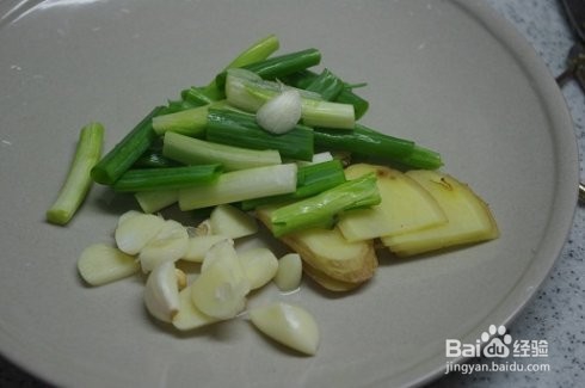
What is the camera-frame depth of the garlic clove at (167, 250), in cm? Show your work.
Edges: (184, 226), (144, 273)
Real span across the line of sight ≈ 2.4 cm
Span in pixels = √((184 − 144)² + (273 − 226)²) = 62 px
Focal length ≈ 1040 px
Distance = focal length × real span / span in pixels = 1040 × 2.4 / 62 = 40.3 cm
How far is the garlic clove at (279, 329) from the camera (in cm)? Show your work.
Edges: (248, 312), (319, 345)
Real span across the line of sight ≈ 2.9 cm
Span in pixels = √((319 − 248)² + (345 − 312)²) = 78 px
Distance = focal length × real span / span in pixels = 1040 × 2.9 / 78 = 38.7 cm
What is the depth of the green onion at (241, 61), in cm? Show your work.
Edges: (208, 96), (276, 36)
Real span across the line of sight ≈ 3.7 cm
Span in pixels = √((276 − 208)² + (96 − 36)²) = 91 px
Distance = focal length × real span / span in pixels = 1040 × 3.7 / 91 = 42.3 cm
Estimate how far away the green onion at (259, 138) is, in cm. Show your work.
Edges: (206, 122), (313, 145)
Real span across the line of sight ≈ 4.5 cm
Span in pixels = √((313 − 206)² + (145 − 122)²) = 109 px
Distance = focal length × real span / span in pixels = 1040 × 4.5 / 109 = 42.9 cm
